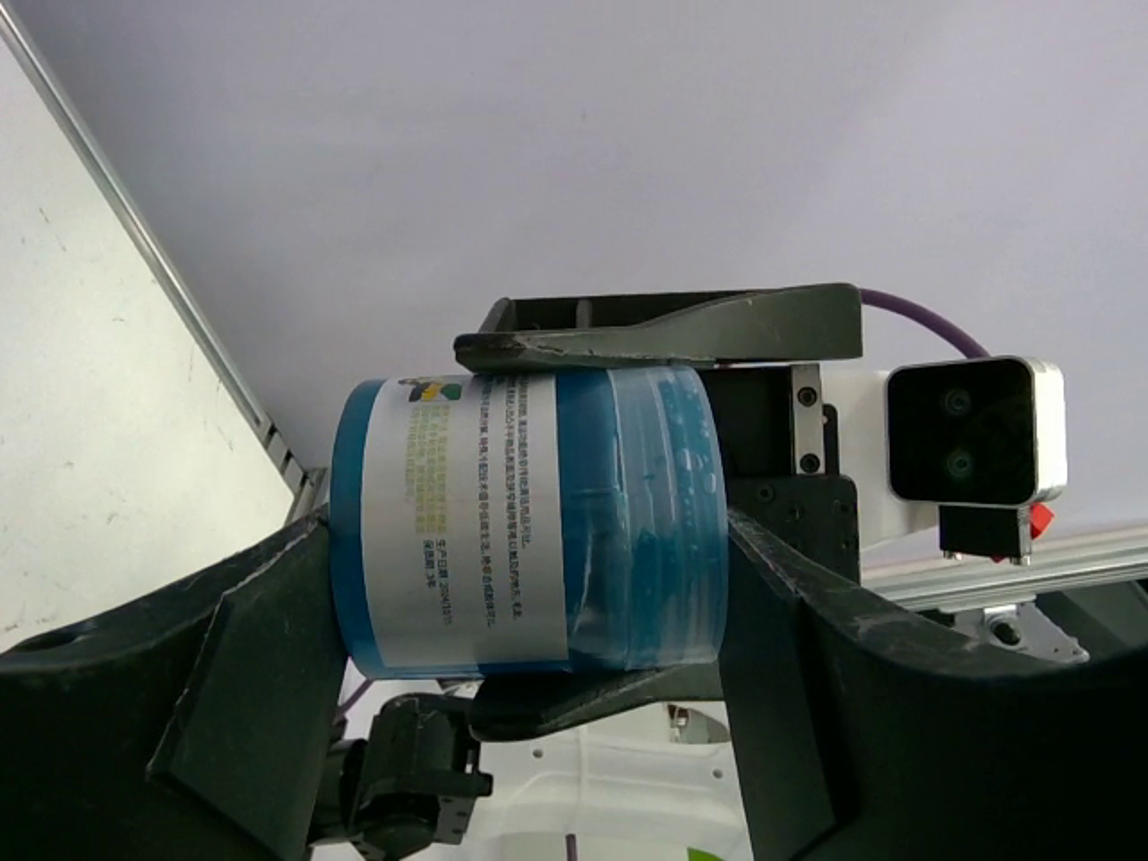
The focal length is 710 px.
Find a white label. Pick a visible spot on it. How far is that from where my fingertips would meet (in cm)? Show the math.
Where the fingertips would meet: pixel (535, 516), depth ≈ 14.9 cm
White label: pixel (460, 458), depth ≈ 12.4 cm
Forward = object depth - fingertip depth = 12.4 - 14.9 = -2.5 cm
Right of the fingertips ≈ -1.2 cm
Down from the fingertips ≈ -1.3 cm
Straight-line distance = √(forward² + right² + down²) = √((-2.5)² + (-1.2)² + (-1.3)²) = 3.1 cm
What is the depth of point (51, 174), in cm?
38.0
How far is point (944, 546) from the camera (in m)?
0.210
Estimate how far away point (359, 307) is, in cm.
55.9
